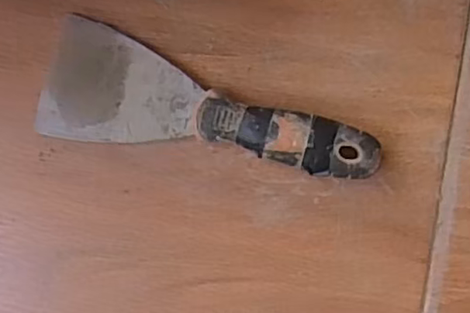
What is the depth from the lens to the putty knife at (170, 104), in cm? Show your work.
Opposite edges: (50, 69), (374, 174)
Physical size across the view ≈ 20.0 cm
Size in the image = √((374 - 50)² + (174 - 69)²) = 341 px
Focal length ≈ 590 px
Depth = focal length · physical size / size in the image = 590 · 20.0 / 341 = 34.6 cm
